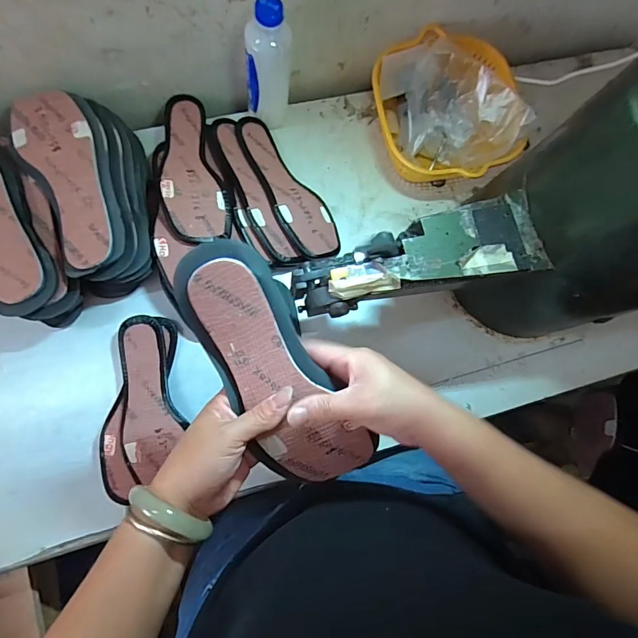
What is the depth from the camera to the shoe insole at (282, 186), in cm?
55.2
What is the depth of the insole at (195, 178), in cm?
52.4
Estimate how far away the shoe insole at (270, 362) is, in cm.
33.7
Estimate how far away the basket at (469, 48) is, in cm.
56.9
